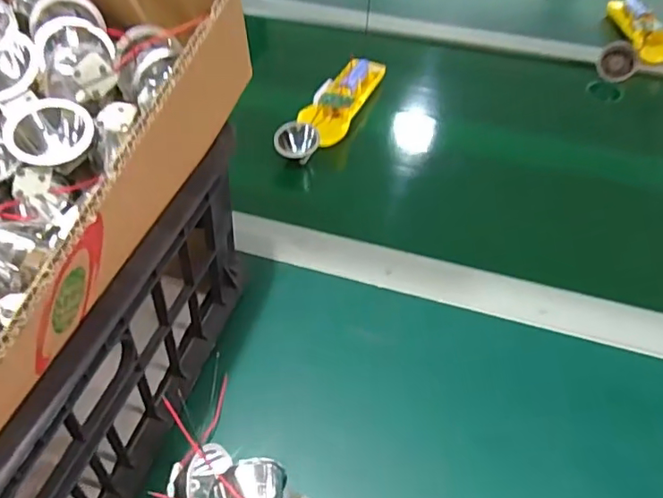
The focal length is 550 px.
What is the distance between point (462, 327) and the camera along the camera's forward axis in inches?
16.46

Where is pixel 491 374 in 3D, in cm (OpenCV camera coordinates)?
(11.0, 8.7, 38.9)

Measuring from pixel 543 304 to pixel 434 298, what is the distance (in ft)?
0.269

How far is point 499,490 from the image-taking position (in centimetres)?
33.7

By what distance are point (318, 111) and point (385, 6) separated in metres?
0.607

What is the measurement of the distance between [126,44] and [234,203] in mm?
729

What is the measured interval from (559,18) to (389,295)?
0.863m

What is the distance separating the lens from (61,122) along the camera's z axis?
295mm

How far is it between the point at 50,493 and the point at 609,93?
73.9 cm

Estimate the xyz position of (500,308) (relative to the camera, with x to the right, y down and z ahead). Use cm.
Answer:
(12.8, 4.5, 43.0)

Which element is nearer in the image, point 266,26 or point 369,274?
point 369,274

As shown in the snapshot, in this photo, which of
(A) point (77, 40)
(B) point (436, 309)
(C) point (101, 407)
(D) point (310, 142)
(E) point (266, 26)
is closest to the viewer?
(C) point (101, 407)

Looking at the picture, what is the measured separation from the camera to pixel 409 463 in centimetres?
34.9

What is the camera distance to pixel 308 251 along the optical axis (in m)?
0.465

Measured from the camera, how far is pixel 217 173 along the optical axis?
335 millimetres

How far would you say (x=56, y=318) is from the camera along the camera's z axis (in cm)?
21.8

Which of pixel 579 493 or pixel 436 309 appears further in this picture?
pixel 436 309

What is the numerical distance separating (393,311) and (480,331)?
2.58 inches

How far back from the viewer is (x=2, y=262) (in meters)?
0.255

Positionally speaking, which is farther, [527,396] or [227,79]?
[527,396]

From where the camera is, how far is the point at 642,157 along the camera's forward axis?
3.552 feet

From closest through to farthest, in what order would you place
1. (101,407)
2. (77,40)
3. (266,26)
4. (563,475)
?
(101,407), (77,40), (563,475), (266,26)

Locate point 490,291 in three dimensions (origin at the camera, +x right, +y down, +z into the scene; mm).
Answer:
(124, 33, 443)
